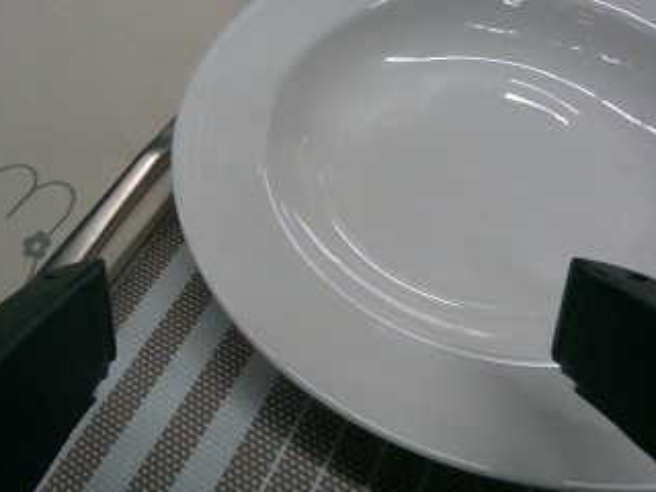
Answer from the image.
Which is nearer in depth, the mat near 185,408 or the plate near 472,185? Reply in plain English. Closer: the mat
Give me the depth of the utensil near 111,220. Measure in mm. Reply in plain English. 162 millimetres from the camera.
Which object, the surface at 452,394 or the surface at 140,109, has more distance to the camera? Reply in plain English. The surface at 140,109 is further.
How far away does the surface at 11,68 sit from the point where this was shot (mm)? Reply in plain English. 206 millimetres or so.
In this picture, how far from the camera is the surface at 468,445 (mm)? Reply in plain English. About 105 millimetres.
